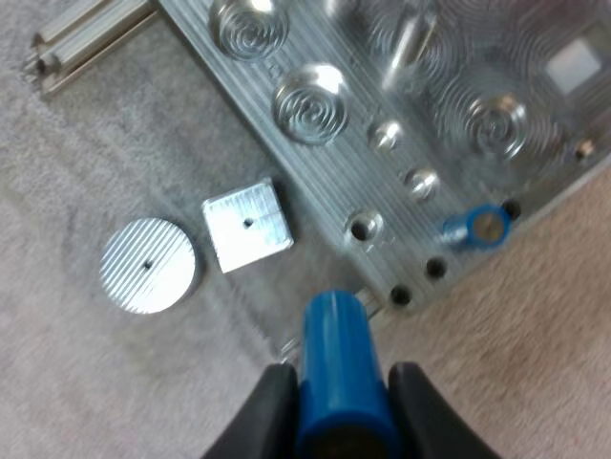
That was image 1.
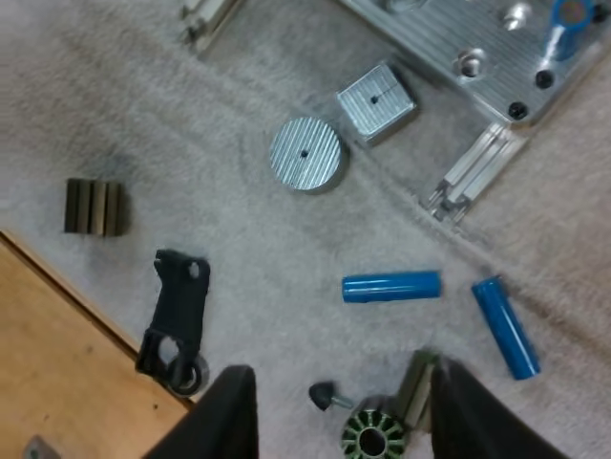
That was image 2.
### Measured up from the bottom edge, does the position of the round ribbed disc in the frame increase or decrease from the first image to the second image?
Increase.

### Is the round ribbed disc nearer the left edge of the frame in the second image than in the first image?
No.

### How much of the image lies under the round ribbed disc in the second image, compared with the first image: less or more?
More.

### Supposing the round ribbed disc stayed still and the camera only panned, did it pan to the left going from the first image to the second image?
Yes.

